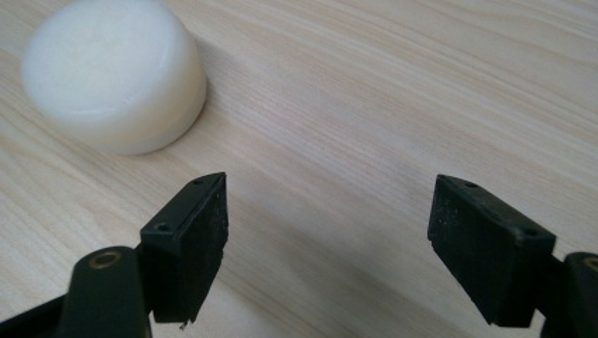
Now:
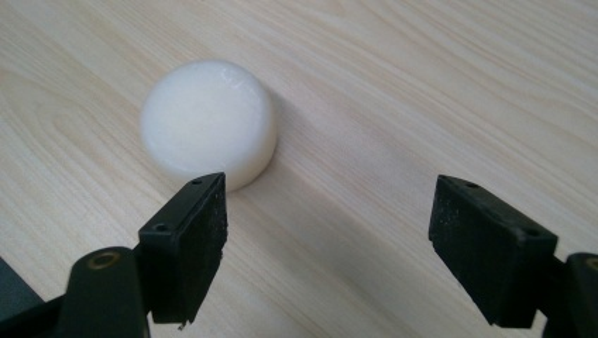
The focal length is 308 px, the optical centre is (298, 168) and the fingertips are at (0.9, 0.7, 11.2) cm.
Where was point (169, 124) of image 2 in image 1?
[57, 63]
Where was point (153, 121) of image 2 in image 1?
[37, 66]
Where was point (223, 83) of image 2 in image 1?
[129, 13]
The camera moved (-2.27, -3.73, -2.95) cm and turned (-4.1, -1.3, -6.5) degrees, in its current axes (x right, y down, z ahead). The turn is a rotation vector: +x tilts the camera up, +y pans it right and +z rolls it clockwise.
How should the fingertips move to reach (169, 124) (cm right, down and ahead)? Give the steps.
Match in image 1: (57, 63)
Lens distortion: small
Without the rotation = (57, 63) rotated by (4.1, 1.3, 6.5) degrees = (76, 13)
Shift in y = 13 - 124 = -111 px
Pixels from centre = 13 - 168 = -155 px
Depth = (focal length · move down - pixels from centre · move ahead) / shift = (308 · (-3.73) - (-155) · (-2.95)) / (-111) = (-1148.84 - 457.25) / (-111) = -1606.09 / (-111) = 14.5 cm
Right of the camera = (x - centre x) · depth / focal length = (169 - 298) · 14.5 / 308 = -6.1 cm
Down from the camera = (y - centre y) · depth / focal length = (124 - 168) · 14.5 / 308 = -2.1 cm
From the fingertips = (right, down, depth) - fingertips = (-6.1, -2.1, 14.5) - (0.9, 0.7, 11.2) = (-7.0, -2.8, 3.3) cm
Would the fingertips close on that exact spot? no
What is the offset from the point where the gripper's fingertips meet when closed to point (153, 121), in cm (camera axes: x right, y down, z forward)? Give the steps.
Match in image 1: (37, 66)
Lens distortion: small
Without the rotation = (37, 66) rotated by (4.1, 1.3, 6.5) degrees = (56, 14)
Shift in y = 14 - 121 = -107 px
Pixels from centre = 14 - 168 = -154 px
Depth = (focal length · move down - pixels from centre · move ahead) / shift = (308 · (-3.73) - (-154) · (-2.95)) / (-107) = (-1148.84 - 454.3) / (-107) = -1603.14 / (-107) = 15.0 cm
Right of the camera = (x - centre x) · depth / focal length = (153 - 298) · 15.0 / 308 = -7.1 cm
Down from the camera = (y - centre y) · depth / focal length = (121 - 168) · 15.0 / 308 = -2.3 cm
From the fingertips = (right, down, depth) - fingertips = (-7.1, -2.3, 15.0) - (0.9, 0.7, 11.2) = (-8.0, -3.0, 3.8) cm
Would the fingertips close on that exact spot? no
